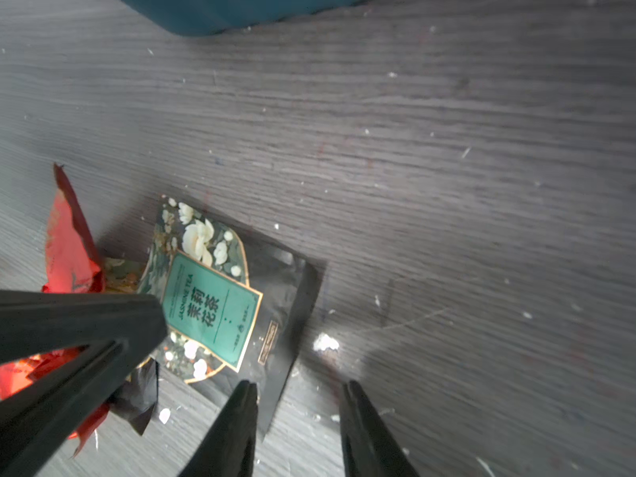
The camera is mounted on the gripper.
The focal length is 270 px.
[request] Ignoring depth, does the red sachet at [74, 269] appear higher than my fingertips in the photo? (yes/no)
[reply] Yes.
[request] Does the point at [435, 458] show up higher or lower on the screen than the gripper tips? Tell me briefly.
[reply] In the image, the point at [435, 458] appears lower than the gripper tips.
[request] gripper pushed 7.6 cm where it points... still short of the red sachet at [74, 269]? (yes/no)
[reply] no
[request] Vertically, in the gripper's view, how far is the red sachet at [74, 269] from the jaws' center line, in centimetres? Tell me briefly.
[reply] Offset is 1.9 cm up.
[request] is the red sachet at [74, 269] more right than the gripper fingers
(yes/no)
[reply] no
